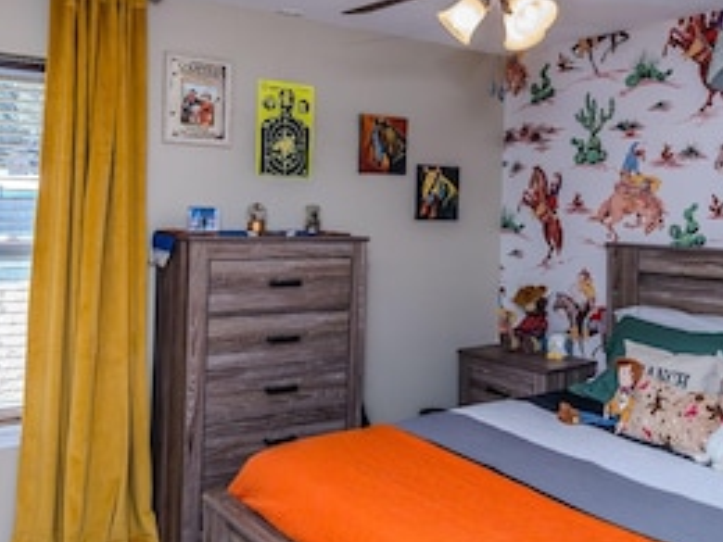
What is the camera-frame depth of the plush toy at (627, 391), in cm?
286.7
